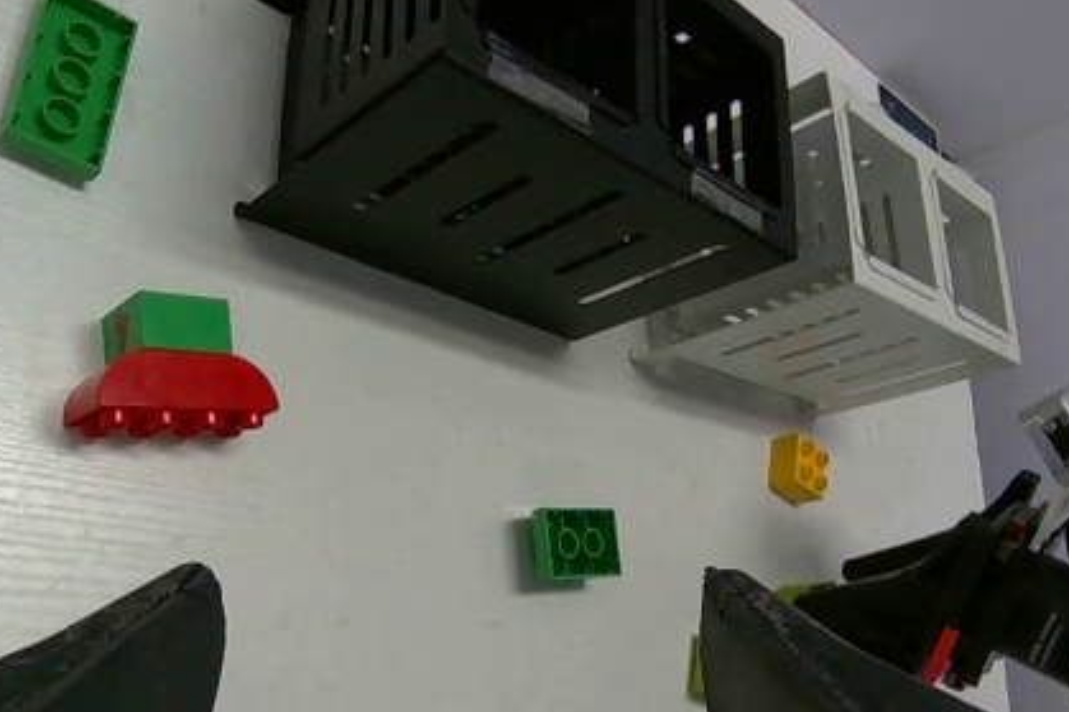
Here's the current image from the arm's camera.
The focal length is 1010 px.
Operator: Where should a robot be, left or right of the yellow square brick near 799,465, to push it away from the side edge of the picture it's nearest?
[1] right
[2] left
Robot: [1] right
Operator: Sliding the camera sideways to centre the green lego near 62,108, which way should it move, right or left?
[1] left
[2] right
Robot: [1] left
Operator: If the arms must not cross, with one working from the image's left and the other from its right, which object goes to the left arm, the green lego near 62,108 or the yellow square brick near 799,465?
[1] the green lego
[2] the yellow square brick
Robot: [1] the green lego
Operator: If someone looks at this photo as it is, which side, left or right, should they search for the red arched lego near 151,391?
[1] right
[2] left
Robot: [2] left
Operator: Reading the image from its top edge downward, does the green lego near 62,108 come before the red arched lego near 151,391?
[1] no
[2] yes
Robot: [2] yes
